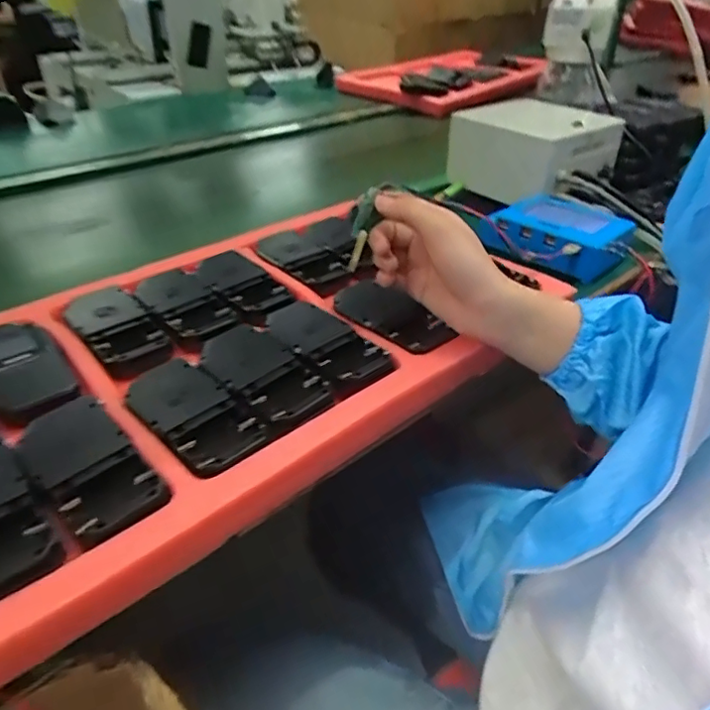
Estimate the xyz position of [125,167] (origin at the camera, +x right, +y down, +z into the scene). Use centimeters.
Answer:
(-35.8, -29.3, 88.2)

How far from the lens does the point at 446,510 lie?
1.931 ft

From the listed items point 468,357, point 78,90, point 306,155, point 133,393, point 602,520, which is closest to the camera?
point 602,520

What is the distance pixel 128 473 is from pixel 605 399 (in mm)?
321

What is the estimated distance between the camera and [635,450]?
296 mm

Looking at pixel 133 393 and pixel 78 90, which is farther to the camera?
pixel 78 90

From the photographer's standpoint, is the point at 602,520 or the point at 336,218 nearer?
the point at 602,520

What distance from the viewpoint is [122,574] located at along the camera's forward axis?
0.286 metres

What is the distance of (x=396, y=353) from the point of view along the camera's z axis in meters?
0.432

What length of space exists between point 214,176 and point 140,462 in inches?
25.37

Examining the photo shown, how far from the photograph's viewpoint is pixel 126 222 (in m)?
0.713

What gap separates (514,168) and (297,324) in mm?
374

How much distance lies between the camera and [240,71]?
1.381 metres

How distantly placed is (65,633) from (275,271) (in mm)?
342

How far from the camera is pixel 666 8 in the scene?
183.5 cm

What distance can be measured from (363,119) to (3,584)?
107.3 centimetres

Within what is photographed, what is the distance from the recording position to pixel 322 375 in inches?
16.17

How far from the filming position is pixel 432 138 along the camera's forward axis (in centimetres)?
106.5

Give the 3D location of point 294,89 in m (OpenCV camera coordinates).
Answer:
(-0.144, -0.628, 1.339)

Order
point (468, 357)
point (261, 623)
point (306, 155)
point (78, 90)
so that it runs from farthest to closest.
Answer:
point (78, 90)
point (306, 155)
point (261, 623)
point (468, 357)

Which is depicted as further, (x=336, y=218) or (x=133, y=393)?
(x=336, y=218)

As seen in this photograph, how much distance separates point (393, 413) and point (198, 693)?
31.7cm

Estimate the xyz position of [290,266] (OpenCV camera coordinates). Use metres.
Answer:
(-0.063, -0.086, 0.548)
